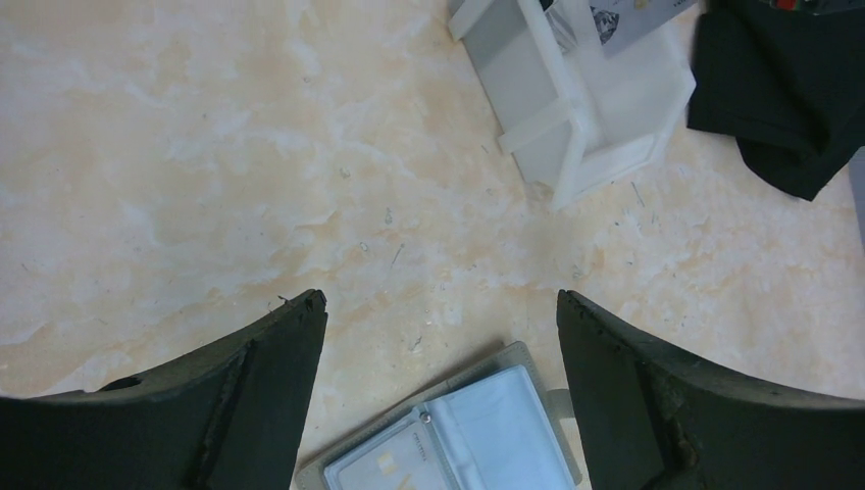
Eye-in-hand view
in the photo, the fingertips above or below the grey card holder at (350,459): above
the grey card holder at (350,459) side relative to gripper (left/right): left
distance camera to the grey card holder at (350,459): 23.8 centimeters
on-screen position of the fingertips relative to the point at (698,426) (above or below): above
